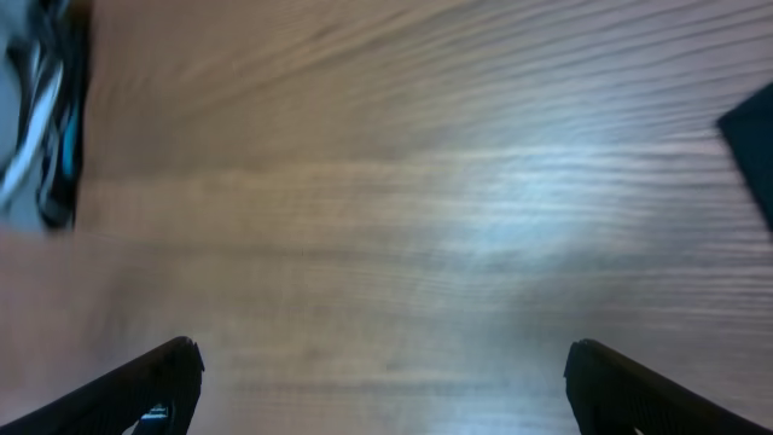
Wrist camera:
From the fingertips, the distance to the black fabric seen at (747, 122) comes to 25.8 cm.
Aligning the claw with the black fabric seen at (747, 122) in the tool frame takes 20.6 cm right and 2.8 cm up.
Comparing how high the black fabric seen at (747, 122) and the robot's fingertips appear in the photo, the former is higher.
